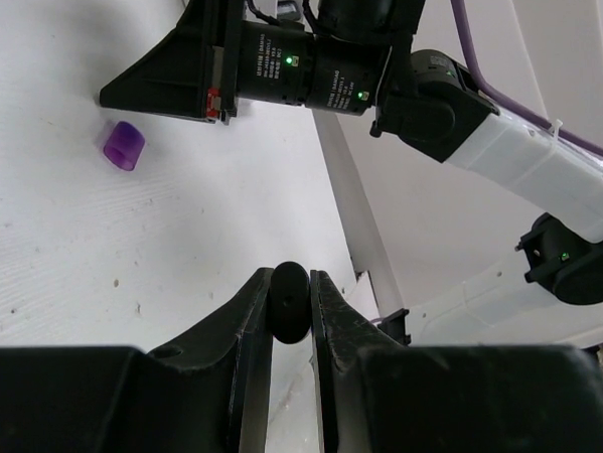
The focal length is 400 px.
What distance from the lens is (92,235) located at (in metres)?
0.273

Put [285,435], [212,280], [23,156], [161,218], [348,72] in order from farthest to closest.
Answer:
1. [285,435]
2. [212,280]
3. [161,218]
4. [348,72]
5. [23,156]

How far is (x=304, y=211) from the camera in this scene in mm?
642

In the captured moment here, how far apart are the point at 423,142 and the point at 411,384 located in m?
0.304

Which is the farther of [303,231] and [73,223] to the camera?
[303,231]

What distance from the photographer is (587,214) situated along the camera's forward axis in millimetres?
345

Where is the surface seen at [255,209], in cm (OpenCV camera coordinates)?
(-5.8, -2.1, 49.3)

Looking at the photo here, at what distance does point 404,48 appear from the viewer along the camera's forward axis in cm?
27.3

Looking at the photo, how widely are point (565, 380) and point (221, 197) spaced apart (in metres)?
0.413

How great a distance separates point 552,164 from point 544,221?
130 mm

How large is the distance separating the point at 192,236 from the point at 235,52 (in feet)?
0.560

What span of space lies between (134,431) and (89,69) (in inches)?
13.03

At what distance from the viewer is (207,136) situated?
1.409 ft

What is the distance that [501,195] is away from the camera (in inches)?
32.46

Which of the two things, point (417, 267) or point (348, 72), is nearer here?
point (348, 72)

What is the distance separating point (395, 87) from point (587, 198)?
0.672ft

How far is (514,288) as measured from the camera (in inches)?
16.90

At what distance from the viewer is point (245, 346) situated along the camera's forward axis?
0.258 feet

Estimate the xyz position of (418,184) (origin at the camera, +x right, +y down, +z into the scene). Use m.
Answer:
(0.253, -0.090, 0.852)

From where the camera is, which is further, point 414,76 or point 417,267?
point 417,267

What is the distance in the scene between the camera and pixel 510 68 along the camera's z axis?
79.3 centimetres

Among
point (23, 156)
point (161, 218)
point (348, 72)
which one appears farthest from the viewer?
point (161, 218)

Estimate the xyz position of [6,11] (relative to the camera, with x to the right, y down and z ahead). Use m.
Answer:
(-0.185, -0.135, 0.251)
